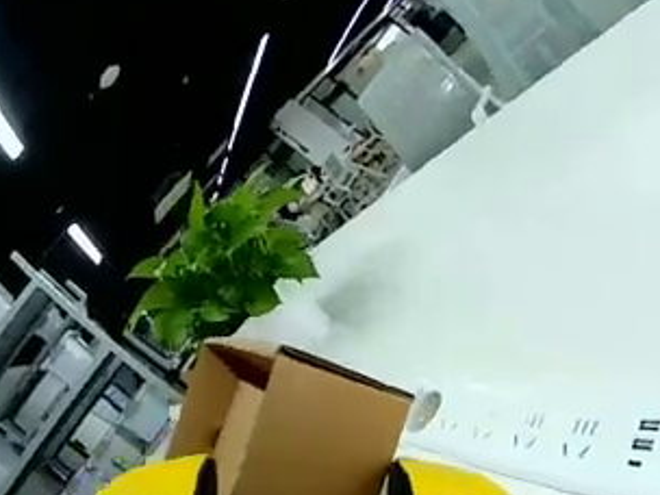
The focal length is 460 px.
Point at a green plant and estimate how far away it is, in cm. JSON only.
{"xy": [213, 281], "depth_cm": 70.8}
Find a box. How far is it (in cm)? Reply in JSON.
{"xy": [300, 430], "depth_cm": 10.4}
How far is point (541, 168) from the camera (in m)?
0.451
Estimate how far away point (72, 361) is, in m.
2.475
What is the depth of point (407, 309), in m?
0.559
